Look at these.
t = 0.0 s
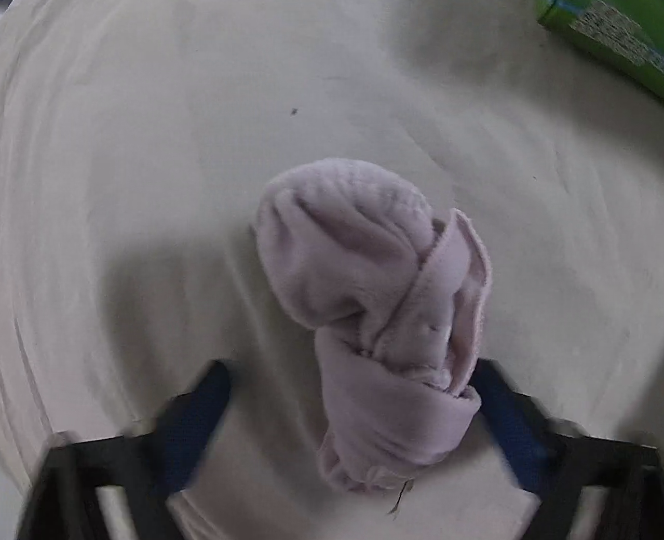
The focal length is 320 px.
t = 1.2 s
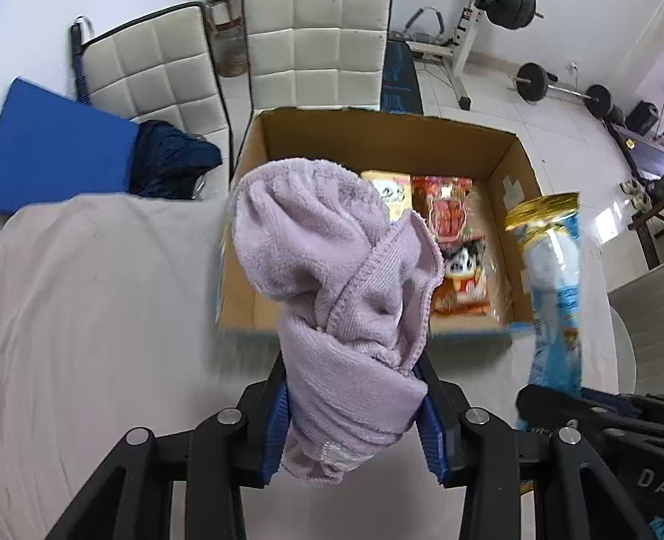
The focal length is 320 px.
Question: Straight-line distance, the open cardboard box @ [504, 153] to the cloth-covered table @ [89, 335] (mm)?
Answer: approx. 598 mm

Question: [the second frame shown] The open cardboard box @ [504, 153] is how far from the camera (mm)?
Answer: approx. 357 mm

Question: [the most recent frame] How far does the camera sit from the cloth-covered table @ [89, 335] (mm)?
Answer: approx. 324 mm

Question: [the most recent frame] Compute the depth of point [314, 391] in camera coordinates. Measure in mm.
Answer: approx. 93 mm

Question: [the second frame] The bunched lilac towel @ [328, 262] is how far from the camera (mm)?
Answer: approx. 94 mm

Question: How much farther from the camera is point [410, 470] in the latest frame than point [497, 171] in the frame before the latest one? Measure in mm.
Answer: 199 mm

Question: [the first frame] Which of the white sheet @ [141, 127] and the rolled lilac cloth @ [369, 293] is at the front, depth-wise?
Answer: the rolled lilac cloth

